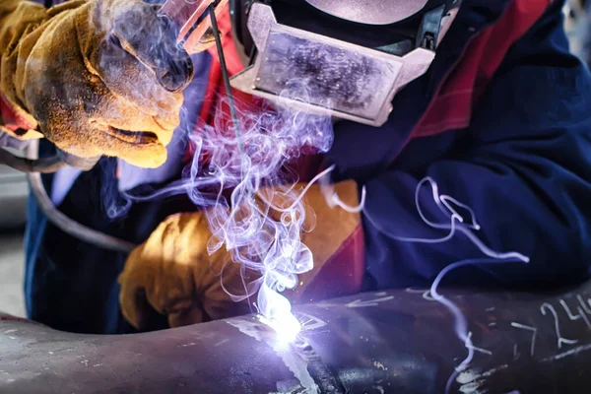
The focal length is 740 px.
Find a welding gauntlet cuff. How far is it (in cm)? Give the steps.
Position in the image: (210, 276)
Opposite edges: (121, 294), (360, 225)
Apparent size = sqrt((360 - 121)**2 + (294 - 225)**2) = 249 px
Real size ~ 28.0 cm
Distance from the camera = focal length * real size / apparent size = 740 * 28.0 / 249 = 83.2 cm
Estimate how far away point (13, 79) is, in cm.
75.8
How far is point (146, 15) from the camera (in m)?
0.658
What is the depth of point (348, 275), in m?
0.814
